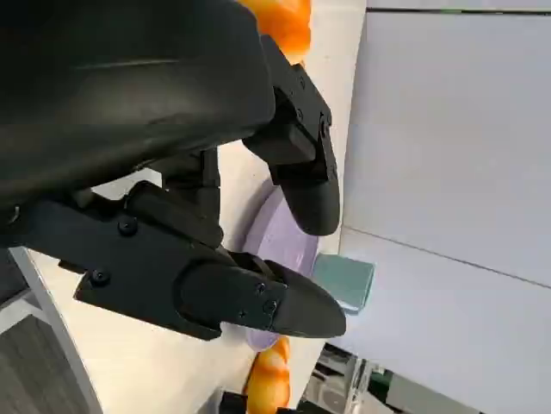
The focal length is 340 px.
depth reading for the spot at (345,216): 74.3 cm
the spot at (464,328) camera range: 70.8 cm
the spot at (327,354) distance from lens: 167.0 cm
